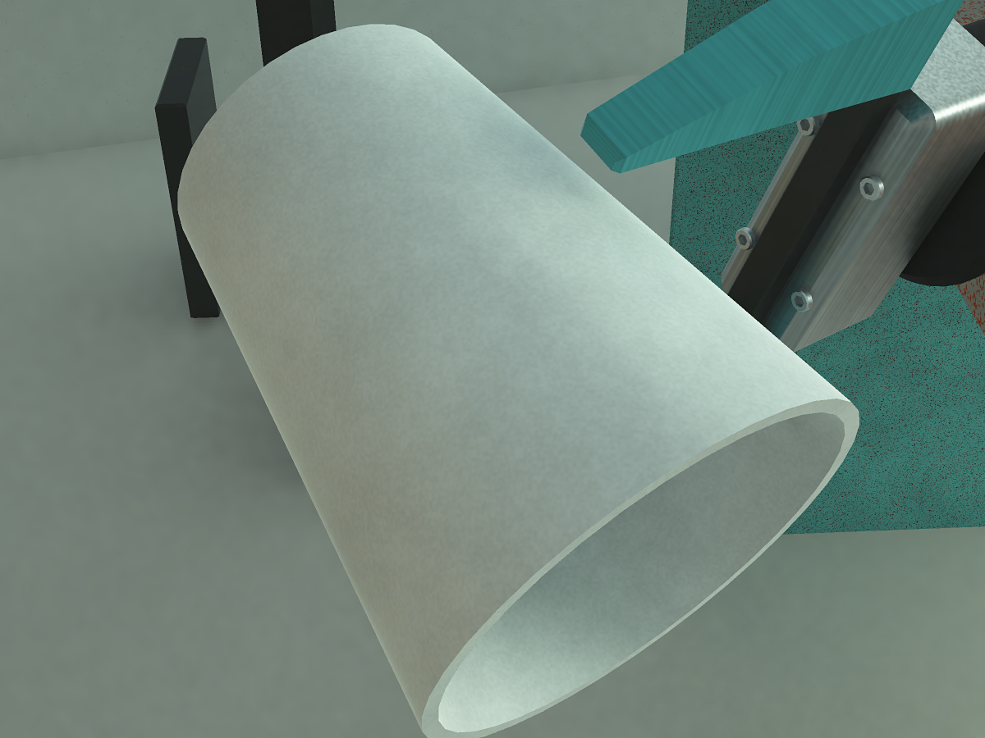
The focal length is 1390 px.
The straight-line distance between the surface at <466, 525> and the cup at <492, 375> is 22 mm.
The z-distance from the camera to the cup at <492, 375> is 198 mm.
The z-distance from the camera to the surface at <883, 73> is 237 mm.
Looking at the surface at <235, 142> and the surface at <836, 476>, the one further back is the surface at <836, 476>.
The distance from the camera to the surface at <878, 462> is 1721 mm.
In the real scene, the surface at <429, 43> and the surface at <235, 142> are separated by 41 mm, point to point.
